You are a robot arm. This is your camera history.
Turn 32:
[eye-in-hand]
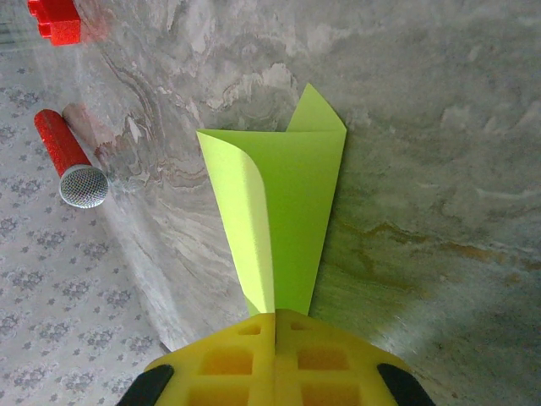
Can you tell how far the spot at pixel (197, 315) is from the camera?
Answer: 11.9 in.
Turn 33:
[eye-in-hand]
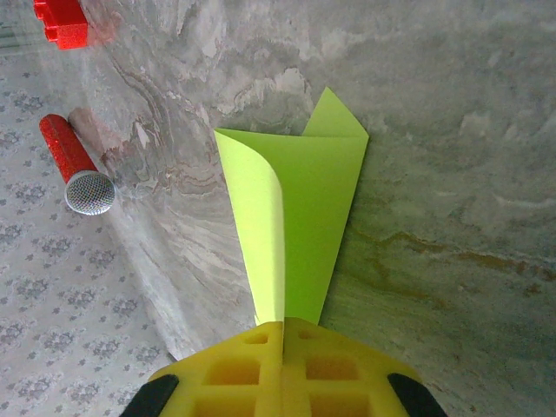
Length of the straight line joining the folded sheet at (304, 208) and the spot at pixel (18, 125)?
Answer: 30.6 in.
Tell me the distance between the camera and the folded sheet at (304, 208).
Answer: 3.7 in.
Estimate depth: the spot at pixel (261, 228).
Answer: 5.0 in.
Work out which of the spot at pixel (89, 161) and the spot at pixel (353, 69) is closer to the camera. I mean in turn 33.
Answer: The spot at pixel (353, 69).
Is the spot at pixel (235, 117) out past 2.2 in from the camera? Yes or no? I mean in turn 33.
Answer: Yes.
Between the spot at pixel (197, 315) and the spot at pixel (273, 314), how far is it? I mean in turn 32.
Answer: 9.3 in.
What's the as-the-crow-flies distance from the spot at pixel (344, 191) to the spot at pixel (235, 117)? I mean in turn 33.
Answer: 2.2 in.
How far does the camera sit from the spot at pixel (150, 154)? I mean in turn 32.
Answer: 8.7 in.
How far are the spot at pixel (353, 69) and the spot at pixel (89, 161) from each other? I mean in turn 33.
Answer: 16.7 in.
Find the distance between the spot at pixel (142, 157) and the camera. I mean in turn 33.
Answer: 9.9 in.
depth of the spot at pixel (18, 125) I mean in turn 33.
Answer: 25.7 in.
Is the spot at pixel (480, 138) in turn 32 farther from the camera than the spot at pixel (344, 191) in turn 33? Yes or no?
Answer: No.
